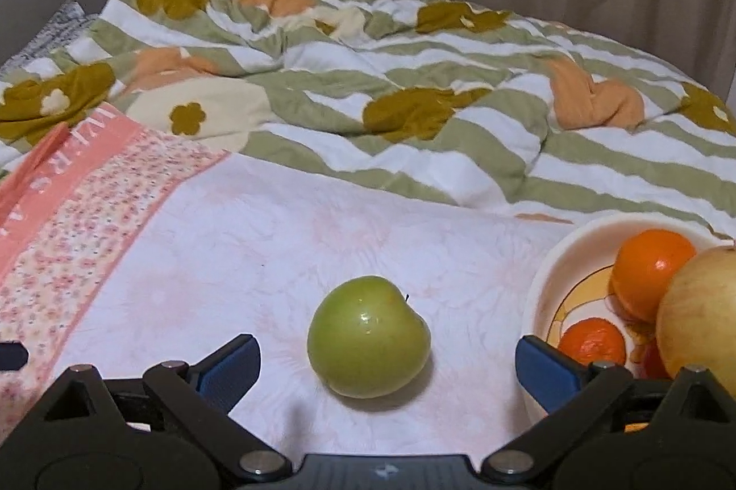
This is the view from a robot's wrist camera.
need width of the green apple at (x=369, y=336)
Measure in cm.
5.3 cm
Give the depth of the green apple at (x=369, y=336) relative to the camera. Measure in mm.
173 mm
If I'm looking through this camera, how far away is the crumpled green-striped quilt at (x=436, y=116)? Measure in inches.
24.4 in
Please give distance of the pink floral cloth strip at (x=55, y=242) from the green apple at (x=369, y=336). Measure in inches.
10.6 in
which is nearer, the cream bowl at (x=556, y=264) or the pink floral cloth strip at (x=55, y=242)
the cream bowl
